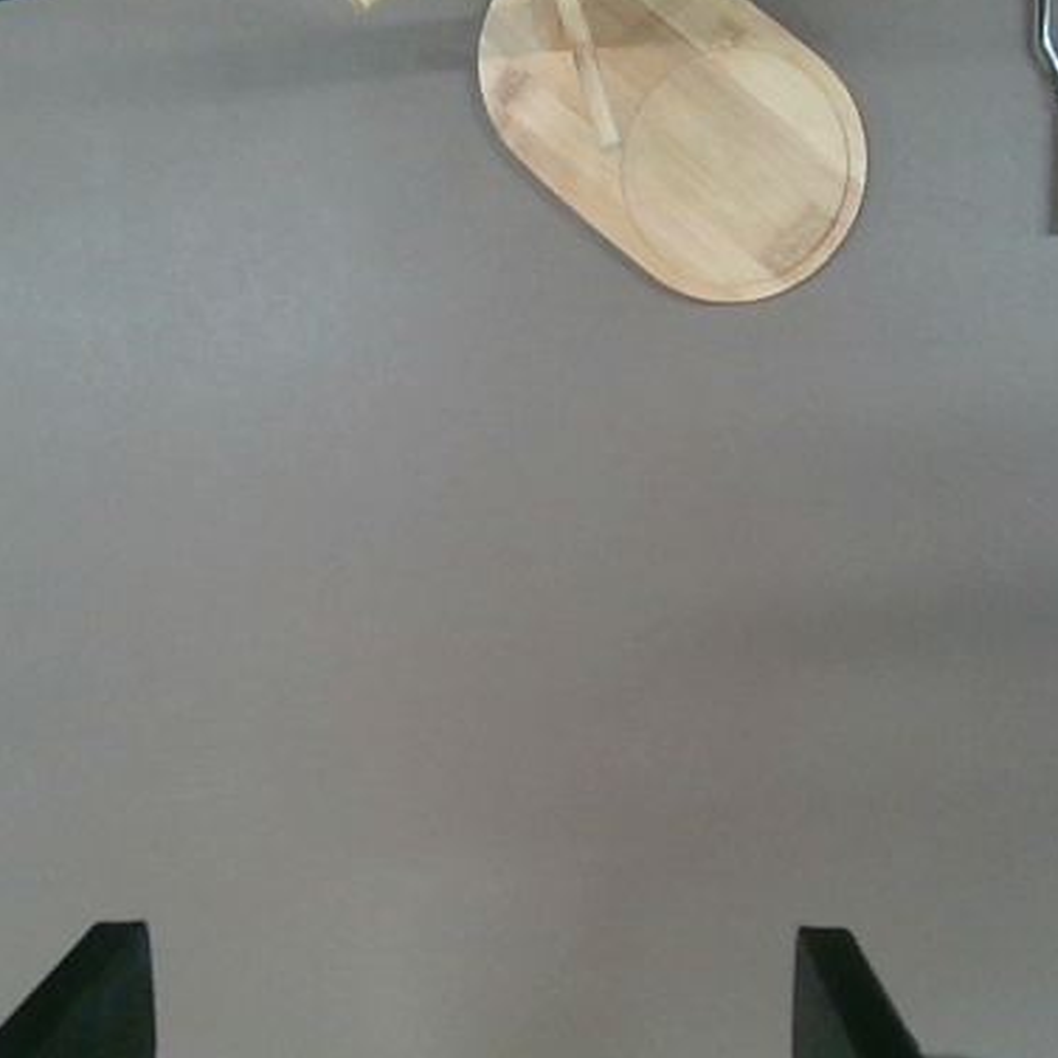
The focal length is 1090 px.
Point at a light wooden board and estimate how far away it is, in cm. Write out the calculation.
Location: (730, 192)
Opposite edges: (585, 217), (758, 9)
Span in the image = √((758 − 585)² + (217 − 9)²) = 271 px
Physical span ≈ 13.5 cm
Distance = focal length × physical span / span in the image = 1090 × 13.5 / 271 = 54.3 cm
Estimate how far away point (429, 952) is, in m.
0.671
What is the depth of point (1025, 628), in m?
0.625
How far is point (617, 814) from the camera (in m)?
0.651
